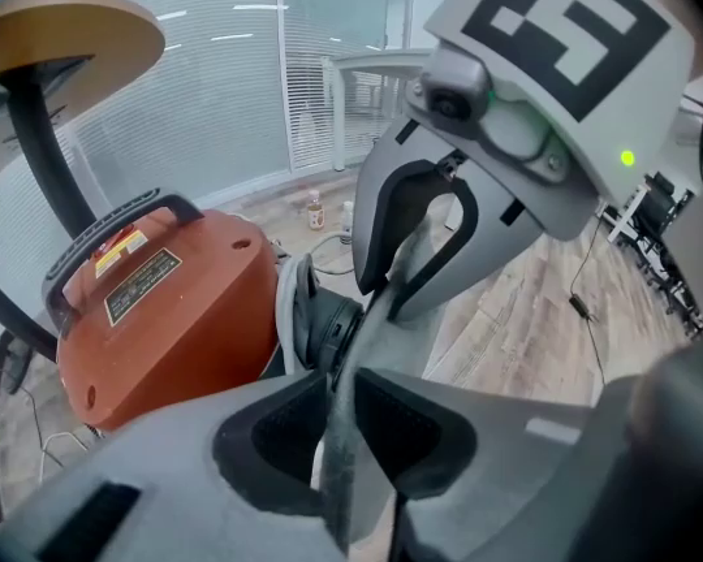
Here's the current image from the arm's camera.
the spot at pixel (188, 180) depth beyond the spot at pixel (385, 211) - 65.9 centimeters.
the spot at pixel (484, 281) z-depth - 70.0 centimeters.
the orange vacuum cleaner at (171, 323) range from camera - 7.4 centimeters.
the spot at pixel (310, 174) camera distance - 125.8 centimeters.
estimated 3D distance, the spot at pixel (188, 180) to the orange vacuum cleaner at (171, 323) - 118.8 centimeters.
the spot at pixel (385, 211) to the spot at pixel (445, 272) straight line - 5.1 centimeters.
the spot at pixel (479, 206) vs the spot at pixel (267, 203) farther - The spot at pixel (267, 203).
measured depth of the spot at pixel (445, 272) - 10.3 centimeters.
